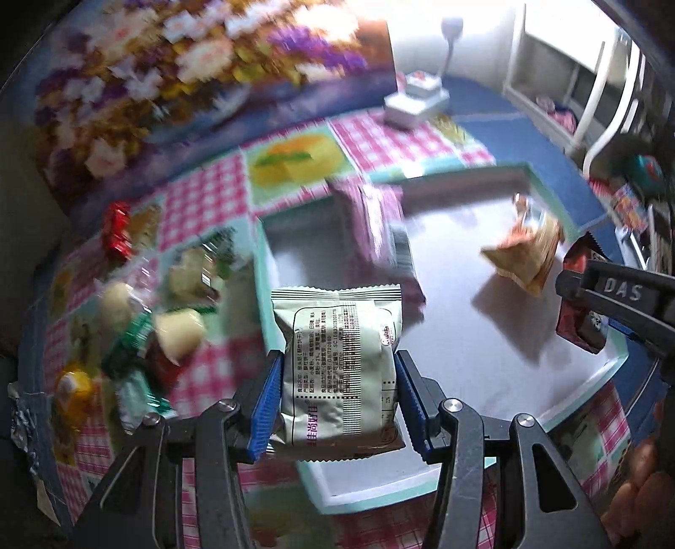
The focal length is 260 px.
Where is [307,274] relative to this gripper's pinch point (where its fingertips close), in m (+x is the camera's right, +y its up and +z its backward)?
(-0.024, 0.048, -0.084)

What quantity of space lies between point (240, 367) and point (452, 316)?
173 millimetres

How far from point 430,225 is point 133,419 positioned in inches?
12.70

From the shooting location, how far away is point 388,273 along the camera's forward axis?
0.561 feet

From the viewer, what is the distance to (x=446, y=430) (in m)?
0.069

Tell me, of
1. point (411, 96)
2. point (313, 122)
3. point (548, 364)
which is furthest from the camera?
point (313, 122)

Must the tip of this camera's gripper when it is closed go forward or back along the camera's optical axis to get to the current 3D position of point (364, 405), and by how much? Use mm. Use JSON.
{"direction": "back", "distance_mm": 32}

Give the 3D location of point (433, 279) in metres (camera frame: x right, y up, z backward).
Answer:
(0.079, 0.008, -0.199)

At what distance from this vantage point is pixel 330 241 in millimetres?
224

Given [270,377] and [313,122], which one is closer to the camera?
[270,377]

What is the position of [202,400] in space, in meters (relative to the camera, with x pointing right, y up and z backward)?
(-0.114, -0.094, -0.185)

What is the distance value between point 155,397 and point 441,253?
10.94 inches

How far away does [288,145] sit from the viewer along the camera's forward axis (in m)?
0.292

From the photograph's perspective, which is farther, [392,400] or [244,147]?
[244,147]

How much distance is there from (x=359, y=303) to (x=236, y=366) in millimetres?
131

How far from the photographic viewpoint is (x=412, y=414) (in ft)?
0.269

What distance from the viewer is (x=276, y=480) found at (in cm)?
15.5

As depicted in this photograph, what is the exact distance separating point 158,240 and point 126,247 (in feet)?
0.188

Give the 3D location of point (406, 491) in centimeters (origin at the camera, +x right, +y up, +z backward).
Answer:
(4.4, -12.9, -12.4)

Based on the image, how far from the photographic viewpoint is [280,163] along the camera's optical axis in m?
0.278

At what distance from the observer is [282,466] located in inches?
6.29

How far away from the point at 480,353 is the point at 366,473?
0.404 feet

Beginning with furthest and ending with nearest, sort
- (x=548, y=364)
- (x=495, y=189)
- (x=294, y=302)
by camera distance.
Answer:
1. (x=495, y=189)
2. (x=548, y=364)
3. (x=294, y=302)

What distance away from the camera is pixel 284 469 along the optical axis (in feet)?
0.520

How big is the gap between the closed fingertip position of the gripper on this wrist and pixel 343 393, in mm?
32

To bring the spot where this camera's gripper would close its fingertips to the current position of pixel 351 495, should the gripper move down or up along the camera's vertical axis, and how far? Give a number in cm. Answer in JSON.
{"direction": "down", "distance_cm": 11.2}

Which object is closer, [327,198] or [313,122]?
[327,198]
